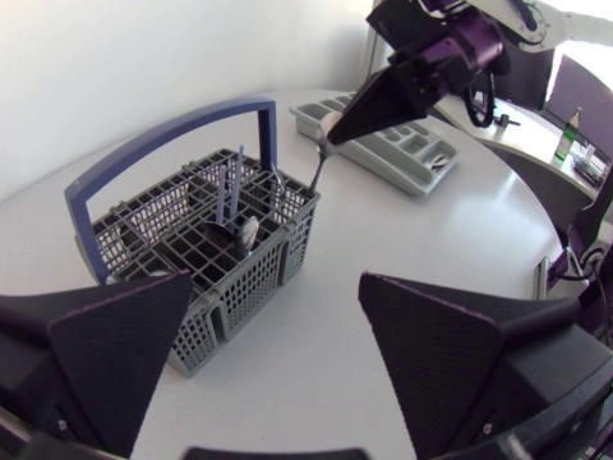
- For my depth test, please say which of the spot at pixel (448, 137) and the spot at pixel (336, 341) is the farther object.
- The spot at pixel (448, 137).
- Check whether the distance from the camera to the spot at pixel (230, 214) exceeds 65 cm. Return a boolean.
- False
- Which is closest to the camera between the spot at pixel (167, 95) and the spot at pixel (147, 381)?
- The spot at pixel (147, 381).
